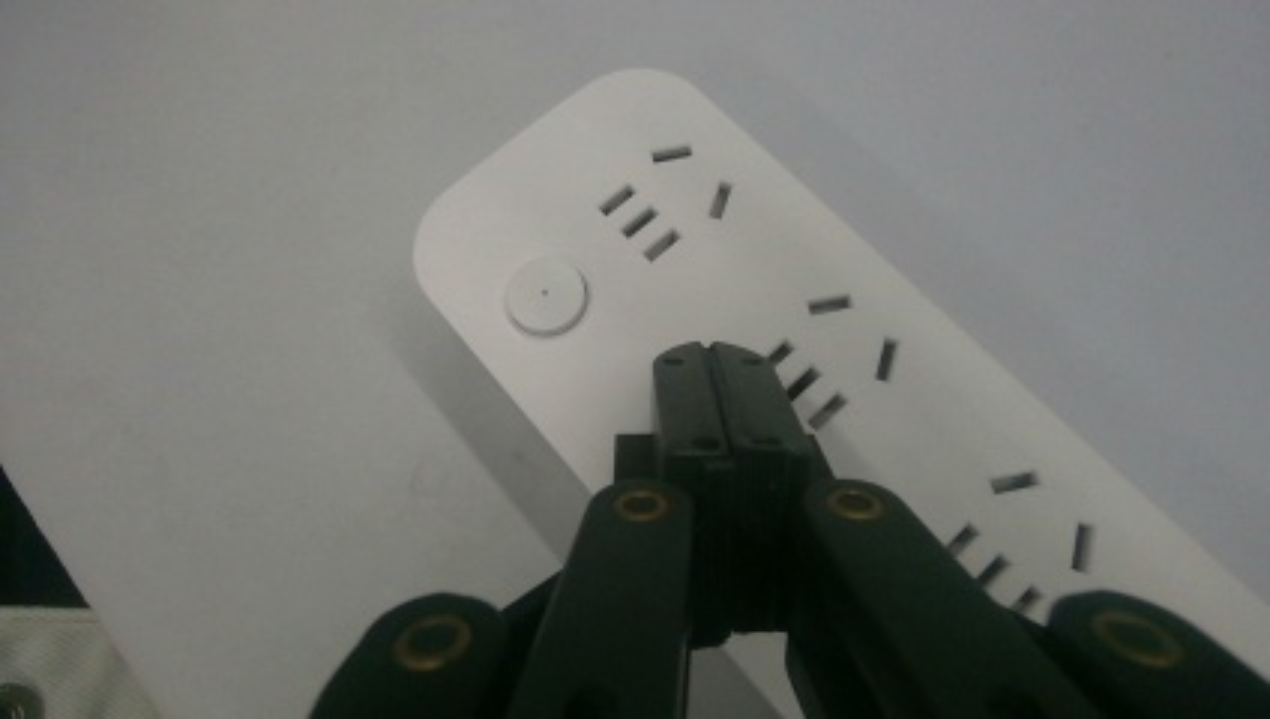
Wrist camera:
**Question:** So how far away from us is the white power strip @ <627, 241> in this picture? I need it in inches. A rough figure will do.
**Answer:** Depth: 5 in.

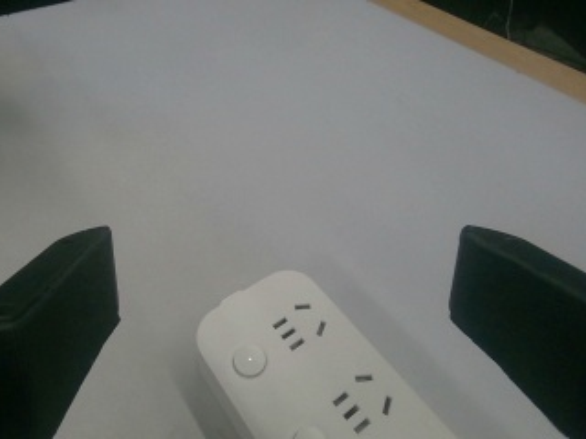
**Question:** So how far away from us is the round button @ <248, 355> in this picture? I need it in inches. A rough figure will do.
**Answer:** Depth: 7 in.

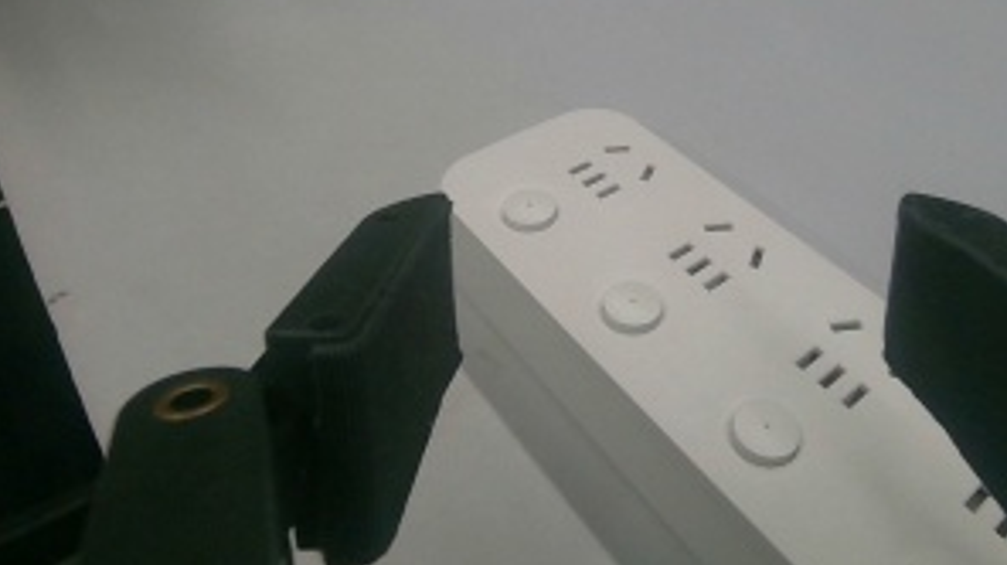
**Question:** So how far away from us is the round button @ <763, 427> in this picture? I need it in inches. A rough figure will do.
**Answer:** Depth: 6 in.

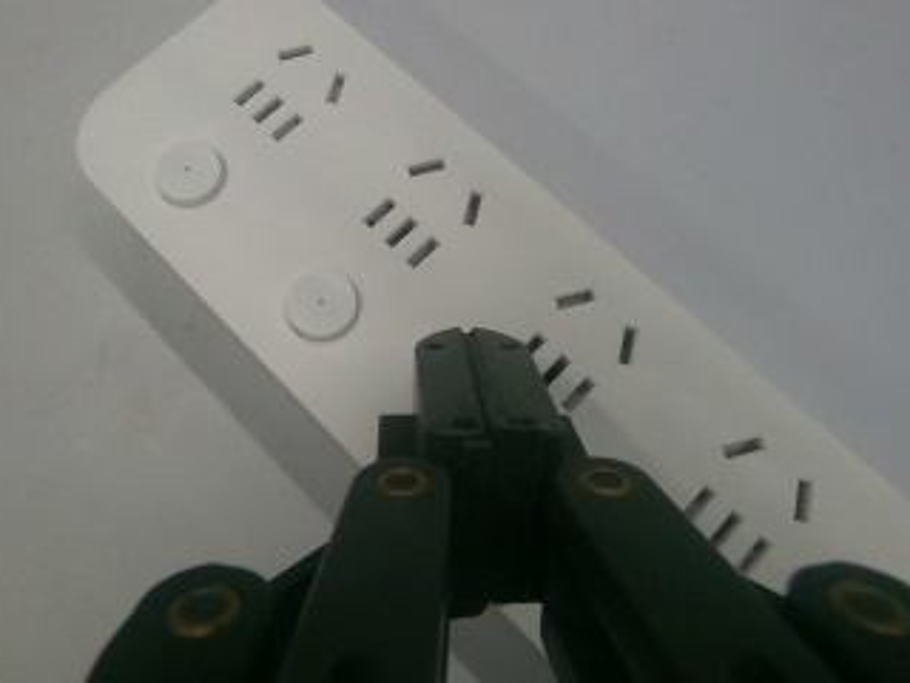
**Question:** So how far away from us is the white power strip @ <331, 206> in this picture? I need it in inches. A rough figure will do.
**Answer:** Depth: 5 in.

